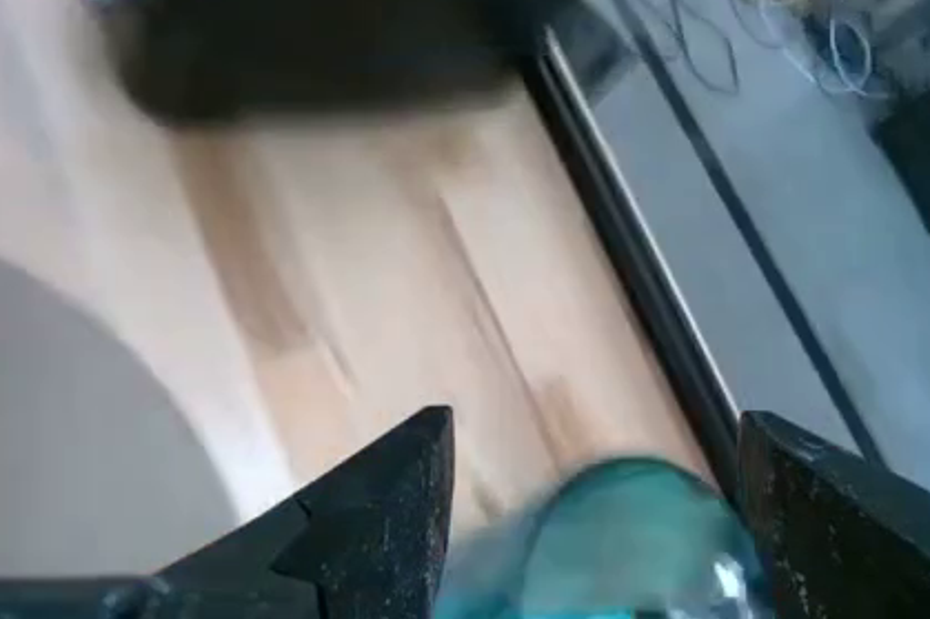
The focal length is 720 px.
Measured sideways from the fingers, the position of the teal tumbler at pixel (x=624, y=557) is 1.4cm right.
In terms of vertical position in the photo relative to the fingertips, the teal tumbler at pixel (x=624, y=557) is further down.
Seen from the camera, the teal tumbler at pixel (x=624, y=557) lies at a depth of 20.1cm.
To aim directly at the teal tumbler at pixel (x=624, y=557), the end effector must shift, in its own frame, down.
